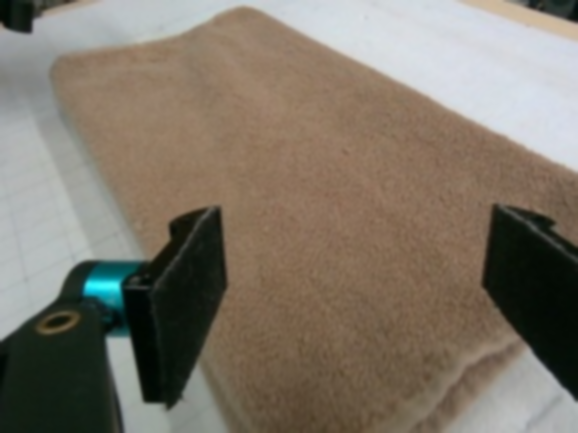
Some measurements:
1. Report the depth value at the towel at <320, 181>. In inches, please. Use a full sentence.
The distance between the camera and the towel at <320, 181> comes out to 7.8 inches.
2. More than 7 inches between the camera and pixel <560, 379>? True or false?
False.
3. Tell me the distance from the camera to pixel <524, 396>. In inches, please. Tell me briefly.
Looking through the camera, pixel <524, 396> is about 5.6 inches away.
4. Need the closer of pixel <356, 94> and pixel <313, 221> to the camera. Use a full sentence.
Out of pixel <356, 94> and pixel <313, 221>, closest to the camera is pixel <313, 221>.
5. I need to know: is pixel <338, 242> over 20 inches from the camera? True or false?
False.
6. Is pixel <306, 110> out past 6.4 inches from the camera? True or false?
True.
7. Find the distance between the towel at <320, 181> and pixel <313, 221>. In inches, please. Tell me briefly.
The towel at <320, 181> and pixel <313, 221> are 1.0 inches apart.
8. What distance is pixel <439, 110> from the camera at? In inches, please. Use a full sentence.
Seen from the camera, pixel <439, 110> lies at a depth of 8.6 inches.
